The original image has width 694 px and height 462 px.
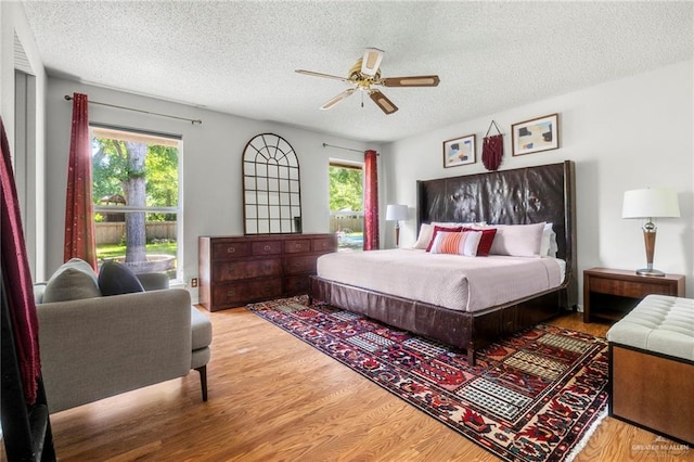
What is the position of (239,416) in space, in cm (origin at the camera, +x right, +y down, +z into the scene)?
(-57, 99, 168)

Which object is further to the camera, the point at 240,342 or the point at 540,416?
the point at 240,342

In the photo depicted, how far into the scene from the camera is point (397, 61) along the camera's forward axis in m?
2.81

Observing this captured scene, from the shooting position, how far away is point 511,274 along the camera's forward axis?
2.64 m

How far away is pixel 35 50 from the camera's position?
253cm

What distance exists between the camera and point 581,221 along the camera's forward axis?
3562 mm

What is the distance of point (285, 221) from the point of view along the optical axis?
475 centimetres

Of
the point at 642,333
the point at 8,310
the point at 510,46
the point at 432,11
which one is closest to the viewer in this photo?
the point at 8,310

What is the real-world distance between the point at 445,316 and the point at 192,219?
10.6 feet

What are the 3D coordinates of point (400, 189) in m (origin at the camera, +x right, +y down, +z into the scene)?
(0.96, -0.74, 5.64)

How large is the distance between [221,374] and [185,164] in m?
2.79

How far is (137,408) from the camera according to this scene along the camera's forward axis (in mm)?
1769

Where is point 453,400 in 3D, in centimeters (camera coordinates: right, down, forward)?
(61, 96, 180)

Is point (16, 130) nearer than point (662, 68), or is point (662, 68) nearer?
point (16, 130)

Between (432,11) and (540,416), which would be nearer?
(540,416)

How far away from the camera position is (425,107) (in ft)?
13.2

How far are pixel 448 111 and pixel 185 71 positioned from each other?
3074 mm

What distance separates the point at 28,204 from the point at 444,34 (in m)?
3.58

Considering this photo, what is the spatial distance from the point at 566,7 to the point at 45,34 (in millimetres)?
3772

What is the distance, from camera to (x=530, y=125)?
391 cm

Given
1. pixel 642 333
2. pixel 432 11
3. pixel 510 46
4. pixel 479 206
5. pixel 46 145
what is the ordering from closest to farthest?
1. pixel 642 333
2. pixel 432 11
3. pixel 510 46
4. pixel 46 145
5. pixel 479 206

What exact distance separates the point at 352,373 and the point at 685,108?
378 centimetres

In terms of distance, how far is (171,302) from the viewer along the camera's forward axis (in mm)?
1665
